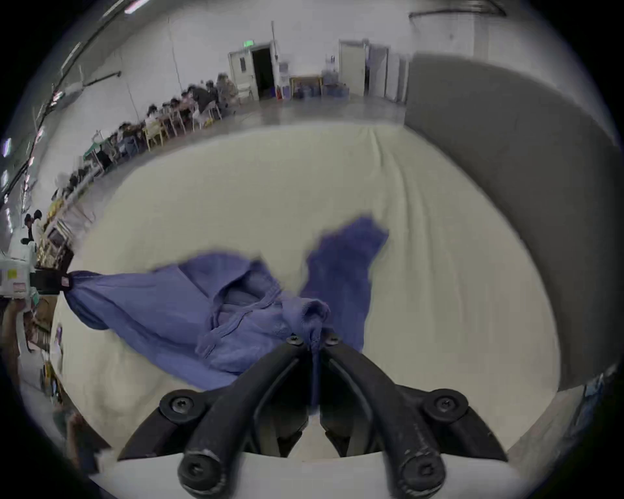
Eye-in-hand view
the spot at pixel column 386, row 207 depth	41.5 cm
camera depth of the spot at pixel column 198, row 127	328.9 cm
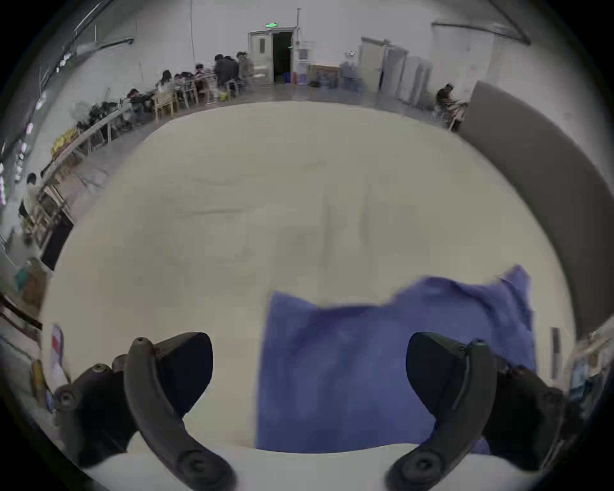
the spot at pixel column 276, row 355 depth	16.7 cm
camera depth of the spot at pixel column 225, row 309	19.6 cm
